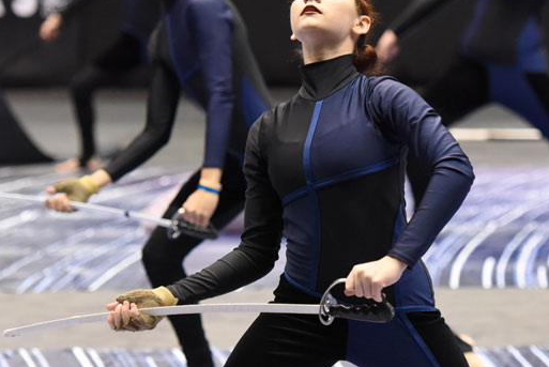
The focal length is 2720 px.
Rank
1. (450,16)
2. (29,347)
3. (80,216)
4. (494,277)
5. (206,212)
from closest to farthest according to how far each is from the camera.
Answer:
(206,212) < (29,347) < (494,277) < (80,216) < (450,16)

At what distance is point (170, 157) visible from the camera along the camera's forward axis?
67.0 ft

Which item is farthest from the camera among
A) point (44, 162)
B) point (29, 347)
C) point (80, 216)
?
point (44, 162)

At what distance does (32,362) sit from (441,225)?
441 centimetres

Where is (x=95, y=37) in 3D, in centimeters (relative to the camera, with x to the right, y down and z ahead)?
(-198, -161, 3011)

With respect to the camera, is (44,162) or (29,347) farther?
(44,162)

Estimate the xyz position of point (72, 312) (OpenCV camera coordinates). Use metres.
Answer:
(-0.81, 0.52, 10.84)

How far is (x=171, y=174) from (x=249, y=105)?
32.0 ft

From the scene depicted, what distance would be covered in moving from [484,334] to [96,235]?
14.1 feet

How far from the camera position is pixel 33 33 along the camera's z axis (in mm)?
28783

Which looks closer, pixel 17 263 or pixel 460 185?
pixel 460 185

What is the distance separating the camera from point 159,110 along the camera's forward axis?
8.66 metres

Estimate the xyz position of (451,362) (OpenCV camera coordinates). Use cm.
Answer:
(37, 37, 565)

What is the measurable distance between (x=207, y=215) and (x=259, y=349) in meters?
2.57

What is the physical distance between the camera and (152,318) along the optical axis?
18.4 ft

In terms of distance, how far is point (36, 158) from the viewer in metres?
19.6

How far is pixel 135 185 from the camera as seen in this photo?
57.5 feet

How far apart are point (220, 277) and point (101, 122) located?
19466 millimetres

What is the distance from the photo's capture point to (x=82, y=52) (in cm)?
3013

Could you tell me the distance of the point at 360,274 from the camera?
5.22 meters

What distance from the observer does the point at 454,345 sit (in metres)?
5.75

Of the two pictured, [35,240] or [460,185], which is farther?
[35,240]

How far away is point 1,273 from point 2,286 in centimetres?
52
